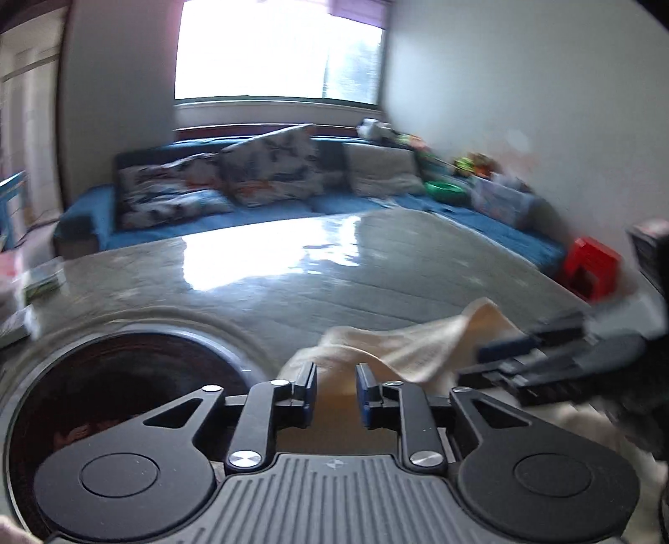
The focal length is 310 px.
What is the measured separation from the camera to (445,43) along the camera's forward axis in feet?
6.21

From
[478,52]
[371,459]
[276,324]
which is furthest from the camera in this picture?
[478,52]

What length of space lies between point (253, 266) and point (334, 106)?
9.153ft

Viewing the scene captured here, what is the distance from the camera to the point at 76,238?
0.86m

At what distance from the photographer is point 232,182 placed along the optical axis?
1.69 metres

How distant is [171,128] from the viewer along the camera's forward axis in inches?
60.03

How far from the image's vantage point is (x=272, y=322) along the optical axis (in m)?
0.29

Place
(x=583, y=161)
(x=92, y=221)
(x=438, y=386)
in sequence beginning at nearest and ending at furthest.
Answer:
(x=438, y=386), (x=92, y=221), (x=583, y=161)

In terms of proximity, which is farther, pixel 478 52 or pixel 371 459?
pixel 478 52

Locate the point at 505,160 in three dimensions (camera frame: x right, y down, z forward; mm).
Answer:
(1236, -983, 1875)

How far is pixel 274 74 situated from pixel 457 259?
106.83 inches

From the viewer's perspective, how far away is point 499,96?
1.71 meters

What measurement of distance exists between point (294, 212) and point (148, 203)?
78.3 cm

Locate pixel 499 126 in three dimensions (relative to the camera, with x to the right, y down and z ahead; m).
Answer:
(1.200, -1.236, 1.816)

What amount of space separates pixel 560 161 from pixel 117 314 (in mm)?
2271

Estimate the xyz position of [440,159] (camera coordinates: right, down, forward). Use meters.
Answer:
(0.874, -1.133, 2.335)

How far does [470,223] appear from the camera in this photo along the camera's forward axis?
1.67 m

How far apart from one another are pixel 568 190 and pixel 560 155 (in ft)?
0.78

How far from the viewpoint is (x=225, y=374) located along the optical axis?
0.760ft

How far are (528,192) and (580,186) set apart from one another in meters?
0.41

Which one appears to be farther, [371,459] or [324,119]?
[324,119]

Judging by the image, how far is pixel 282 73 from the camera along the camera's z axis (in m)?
2.27
